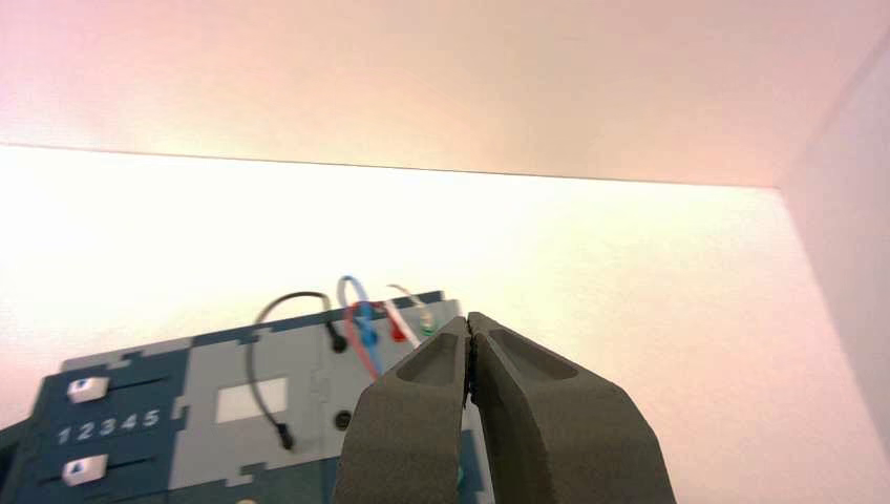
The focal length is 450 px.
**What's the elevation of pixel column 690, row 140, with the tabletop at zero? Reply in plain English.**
Its height is 61 mm.

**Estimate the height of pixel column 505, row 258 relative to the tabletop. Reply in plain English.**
Its height is 0 mm.

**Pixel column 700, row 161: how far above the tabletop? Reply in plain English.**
It's 34 mm up.

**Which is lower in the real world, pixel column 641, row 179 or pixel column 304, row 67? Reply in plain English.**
Pixel column 641, row 179 is lower.

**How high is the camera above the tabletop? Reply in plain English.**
It's 396 mm up.

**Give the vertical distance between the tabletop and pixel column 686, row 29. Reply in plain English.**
Its height is 179 mm.

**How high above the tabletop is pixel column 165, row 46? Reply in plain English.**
Its height is 153 mm.

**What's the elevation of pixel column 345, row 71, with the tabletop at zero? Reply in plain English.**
It's 130 mm up.

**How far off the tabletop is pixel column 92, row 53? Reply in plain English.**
Its height is 143 mm.

